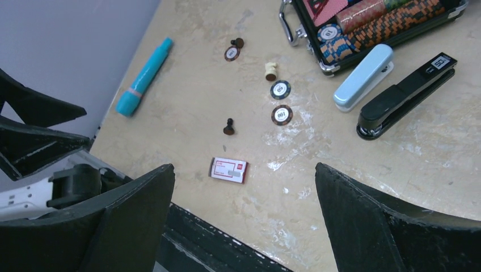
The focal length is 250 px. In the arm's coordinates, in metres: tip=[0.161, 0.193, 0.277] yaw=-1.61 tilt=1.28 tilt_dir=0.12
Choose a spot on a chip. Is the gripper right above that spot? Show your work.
Chip: at (281, 116)
Spot straight below the gripper: (324, 222)
Gap right in the picture ≈ -0.049 m
Gap up in the picture ≈ 0.184 m
Picture right, in the arm's axes = (cos(yaw), sin(yaw)) = (cos(-1.61), sin(-1.61)) = (-0.039, -0.999)
Picture up, in the arm's axes = (-sin(yaw), cos(yaw)) = (0.999, -0.039)
Move = gap right × picture right + gap up × picture up = -0.049 × (-0.039, -0.999) + 0.184 × (0.999, -0.039) = (0.186, 0.042) m
Goal = tip + move = (0.161, 0.193) + (0.186, 0.042) = (0.347, 0.235) m
Distance to move = √(0.186² + 0.042²) = 0.191 m
Lined up (within 0.02 m)? 0.191 ≥ 0.02, so no
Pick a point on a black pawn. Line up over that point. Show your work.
Black pawn: at (229, 130)
Spot straight below the gripper: (324, 222)
Gap right in the picture ≈ -0.151 m
Gap up in the picture ≈ 0.174 m
Picture right, in the arm's axes = (cos(yaw), sin(yaw)) = (cos(-1.61), sin(-1.61)) = (-0.039, -0.999)
Picture up, in the arm's axes = (-sin(yaw), cos(yaw)) = (0.999, -0.039)
Move = gap right × picture right + gap up × picture up = -0.151 × (-0.039, -0.999) + 0.174 × (0.999, -0.039) = (0.180, 0.144) m
Goal = tip + move = (0.161, 0.193) + (0.180, 0.144) = (0.341, 0.337) m
Distance to move = √(0.180² + 0.144²) = 0.231 m
Lined up already (within 0.02 m)? 0.231 ≥ 0.02, so no
